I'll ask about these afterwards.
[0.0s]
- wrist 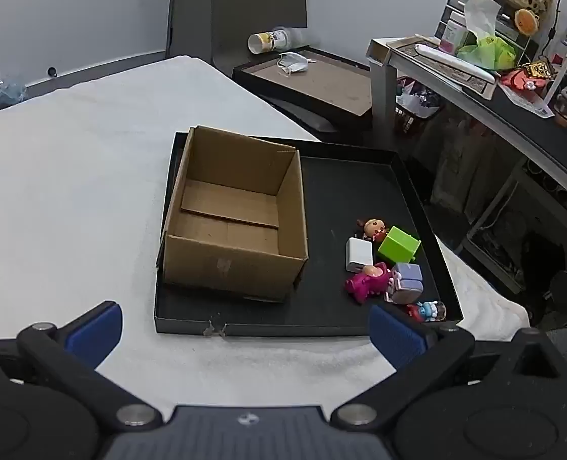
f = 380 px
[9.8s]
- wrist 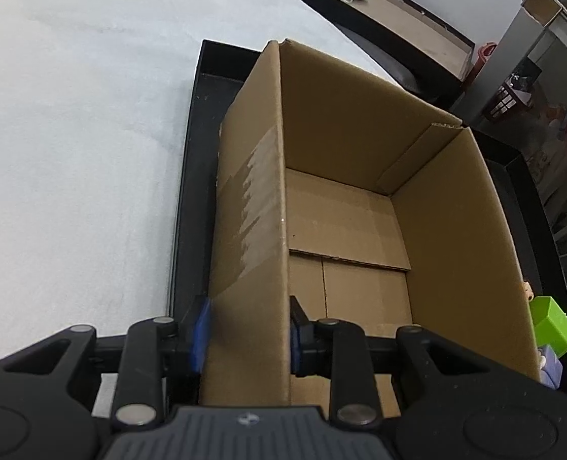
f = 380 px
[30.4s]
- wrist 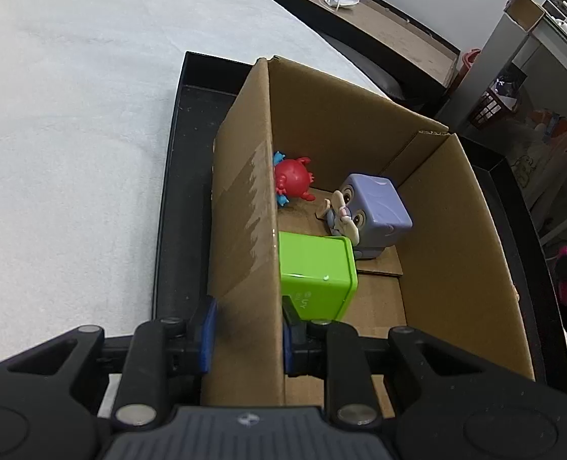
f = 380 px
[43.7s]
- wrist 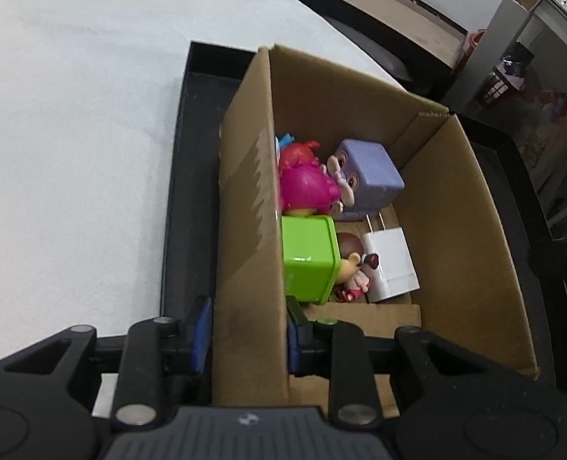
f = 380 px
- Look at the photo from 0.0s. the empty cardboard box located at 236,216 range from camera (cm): 54
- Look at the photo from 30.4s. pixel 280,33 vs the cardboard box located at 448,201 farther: pixel 280,33
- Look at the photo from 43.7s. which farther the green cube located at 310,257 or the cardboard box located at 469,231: cardboard box
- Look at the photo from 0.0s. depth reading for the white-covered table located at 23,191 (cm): 50
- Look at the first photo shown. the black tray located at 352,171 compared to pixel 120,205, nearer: pixel 120,205
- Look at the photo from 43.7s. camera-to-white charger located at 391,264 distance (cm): 25
